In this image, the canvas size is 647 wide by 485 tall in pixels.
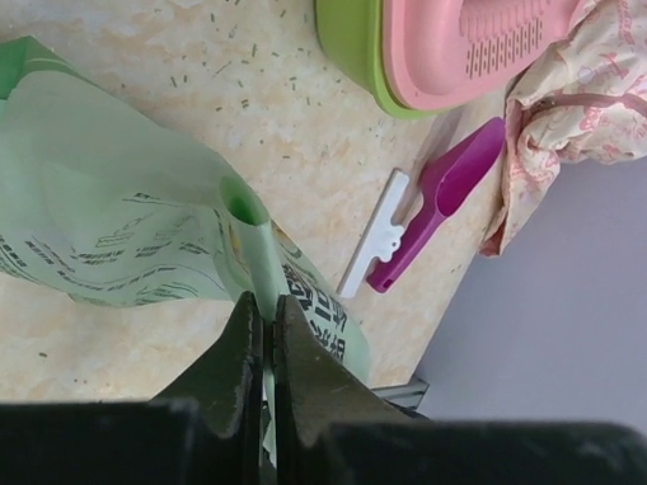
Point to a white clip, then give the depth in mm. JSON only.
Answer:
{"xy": [378, 236], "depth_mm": 608}

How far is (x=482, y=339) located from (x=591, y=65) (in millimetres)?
451

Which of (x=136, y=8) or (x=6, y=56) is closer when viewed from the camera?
(x=6, y=56)

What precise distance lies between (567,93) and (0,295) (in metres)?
0.67

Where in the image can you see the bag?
(92, 211)

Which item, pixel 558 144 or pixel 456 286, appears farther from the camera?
pixel 456 286

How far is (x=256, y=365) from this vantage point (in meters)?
0.09

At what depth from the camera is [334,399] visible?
0.08 m

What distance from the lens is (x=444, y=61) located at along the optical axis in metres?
0.37

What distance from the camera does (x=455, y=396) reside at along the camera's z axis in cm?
94.5

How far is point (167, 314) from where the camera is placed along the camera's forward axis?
0.43 meters

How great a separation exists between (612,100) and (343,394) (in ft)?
2.40

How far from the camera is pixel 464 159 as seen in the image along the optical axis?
2.010 ft

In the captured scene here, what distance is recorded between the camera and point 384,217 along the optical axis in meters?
0.60

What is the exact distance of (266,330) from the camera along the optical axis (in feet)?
0.40

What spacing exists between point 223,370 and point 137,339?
0.36 meters

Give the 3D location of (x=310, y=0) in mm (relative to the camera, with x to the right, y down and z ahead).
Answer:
(-10, -179, 405)

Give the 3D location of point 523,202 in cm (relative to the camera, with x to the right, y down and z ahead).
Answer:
(29.8, -6.0, 85.8)
